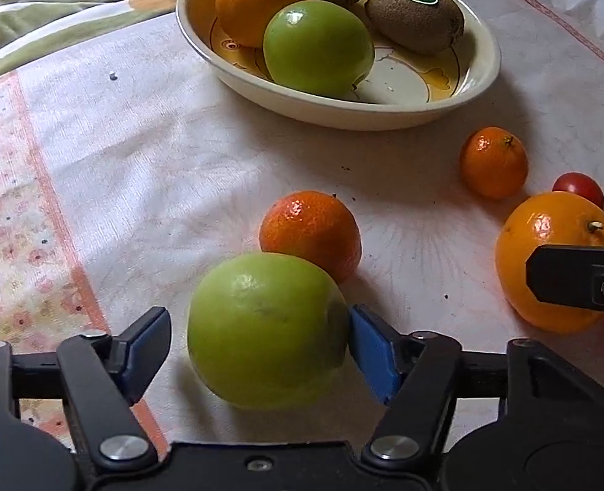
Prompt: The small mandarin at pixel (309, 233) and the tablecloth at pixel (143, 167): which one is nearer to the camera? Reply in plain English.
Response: Should be the small mandarin.

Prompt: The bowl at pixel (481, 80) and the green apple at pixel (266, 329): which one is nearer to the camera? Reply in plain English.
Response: Should be the green apple.

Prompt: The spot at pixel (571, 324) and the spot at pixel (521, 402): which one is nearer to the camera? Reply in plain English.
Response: Should be the spot at pixel (521, 402).

